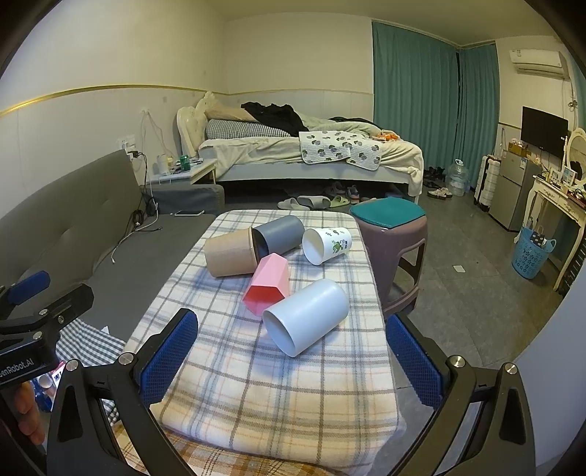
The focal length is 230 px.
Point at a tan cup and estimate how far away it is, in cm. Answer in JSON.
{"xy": [230, 253], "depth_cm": 37.0}
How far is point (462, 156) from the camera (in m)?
2.694
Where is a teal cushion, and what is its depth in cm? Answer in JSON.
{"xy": [391, 212], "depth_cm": 74.0}
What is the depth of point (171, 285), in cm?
38.5
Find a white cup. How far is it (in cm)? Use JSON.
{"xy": [322, 243], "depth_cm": 40.5}
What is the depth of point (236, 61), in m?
2.345
